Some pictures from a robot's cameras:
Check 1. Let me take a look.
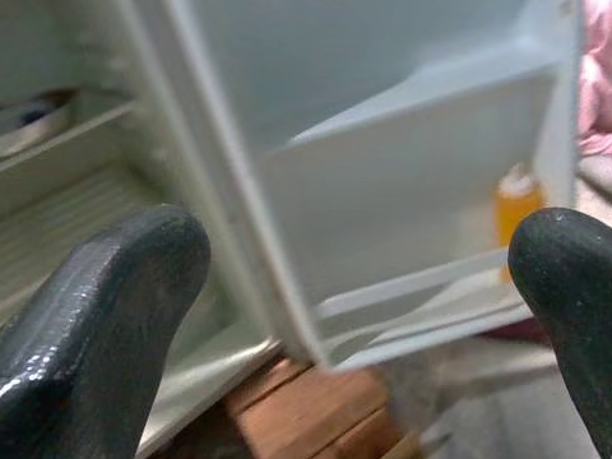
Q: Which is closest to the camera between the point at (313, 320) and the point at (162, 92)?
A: The point at (162, 92)
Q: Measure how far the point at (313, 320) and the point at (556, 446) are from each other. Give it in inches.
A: 19.7 inches
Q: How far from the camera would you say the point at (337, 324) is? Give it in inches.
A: 26.6 inches
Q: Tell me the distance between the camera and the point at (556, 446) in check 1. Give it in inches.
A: 33.2 inches
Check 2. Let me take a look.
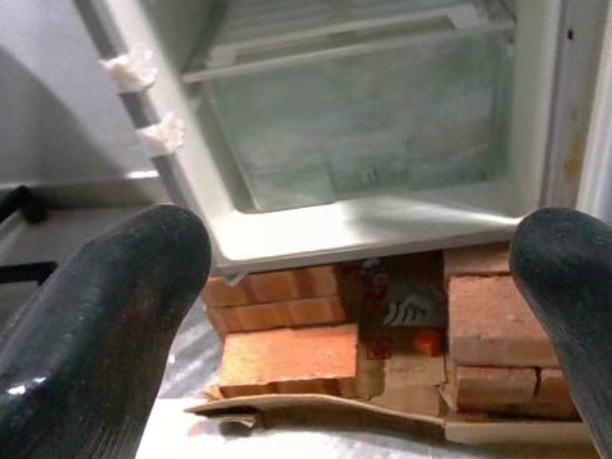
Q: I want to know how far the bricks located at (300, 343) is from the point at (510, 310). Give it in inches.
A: 12.6 inches
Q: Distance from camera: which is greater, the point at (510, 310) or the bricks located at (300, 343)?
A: The bricks located at (300, 343)
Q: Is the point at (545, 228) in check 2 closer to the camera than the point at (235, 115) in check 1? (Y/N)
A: Y
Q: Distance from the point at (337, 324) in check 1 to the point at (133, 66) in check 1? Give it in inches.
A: 15.6 inches
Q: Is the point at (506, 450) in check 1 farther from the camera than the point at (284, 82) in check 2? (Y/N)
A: Y
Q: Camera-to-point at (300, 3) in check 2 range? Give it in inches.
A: 25.2 inches
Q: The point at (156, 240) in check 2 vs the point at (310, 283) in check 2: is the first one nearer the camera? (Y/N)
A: Y
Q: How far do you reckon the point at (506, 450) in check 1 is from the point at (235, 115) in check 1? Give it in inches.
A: 28.3 inches
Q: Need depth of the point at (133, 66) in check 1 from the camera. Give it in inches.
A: 22.6 inches
